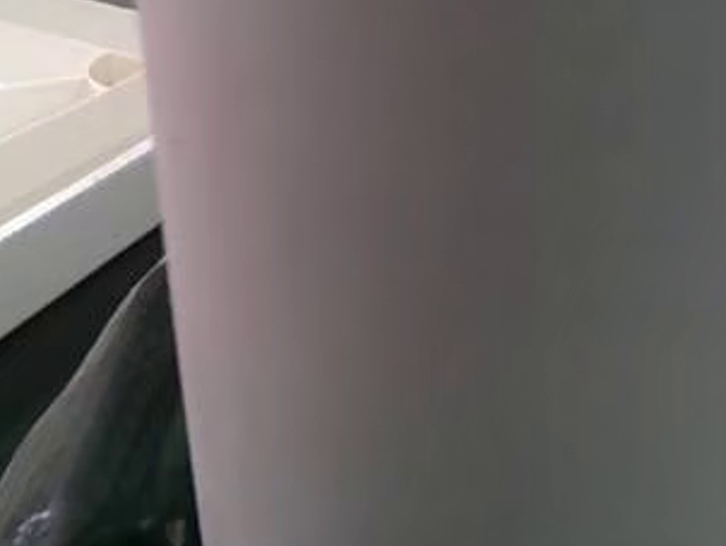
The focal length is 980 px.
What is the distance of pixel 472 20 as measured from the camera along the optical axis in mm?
46

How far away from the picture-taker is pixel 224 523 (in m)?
0.061

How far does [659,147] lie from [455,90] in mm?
11

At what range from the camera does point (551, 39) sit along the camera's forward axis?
4.6cm

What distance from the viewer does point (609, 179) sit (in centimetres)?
4.9

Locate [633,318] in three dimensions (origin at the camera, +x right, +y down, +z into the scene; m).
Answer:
(0.014, 0.002, 0.053)

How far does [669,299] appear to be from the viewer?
52mm

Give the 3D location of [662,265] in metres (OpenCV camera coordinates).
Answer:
(0.016, 0.000, 0.051)

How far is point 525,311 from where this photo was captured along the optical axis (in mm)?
53

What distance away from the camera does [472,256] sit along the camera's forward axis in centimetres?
5.2

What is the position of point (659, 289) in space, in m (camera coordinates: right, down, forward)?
(0.016, 0.001, 0.052)

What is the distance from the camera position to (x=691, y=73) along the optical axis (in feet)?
0.152

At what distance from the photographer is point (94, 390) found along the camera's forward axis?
6.8cm

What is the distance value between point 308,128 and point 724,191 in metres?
0.022

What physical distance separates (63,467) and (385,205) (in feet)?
0.091
